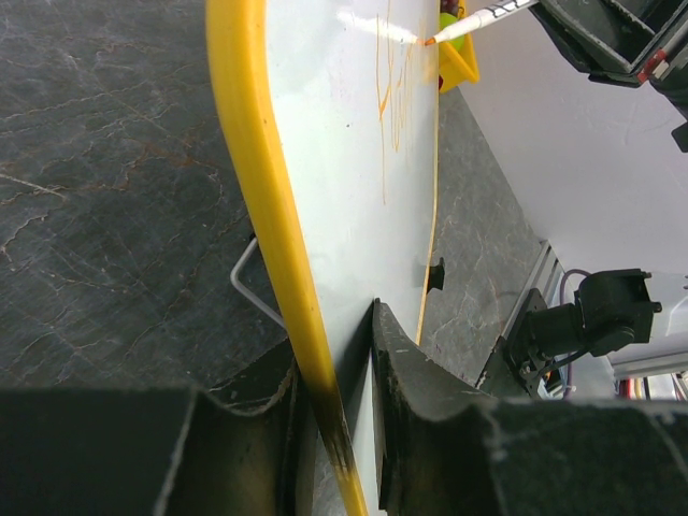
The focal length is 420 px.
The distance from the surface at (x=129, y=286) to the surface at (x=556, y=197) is 74.0 cm.
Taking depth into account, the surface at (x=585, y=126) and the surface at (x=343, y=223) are 74.4 cm apart.
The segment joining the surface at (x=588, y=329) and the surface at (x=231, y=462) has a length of 54.1 cm.
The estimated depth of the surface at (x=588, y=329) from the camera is 49.8 cm.
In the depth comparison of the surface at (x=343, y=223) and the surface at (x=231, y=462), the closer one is the surface at (x=231, y=462).
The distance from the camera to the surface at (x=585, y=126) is 69.8 cm.
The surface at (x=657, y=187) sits 67.9 cm from the camera.
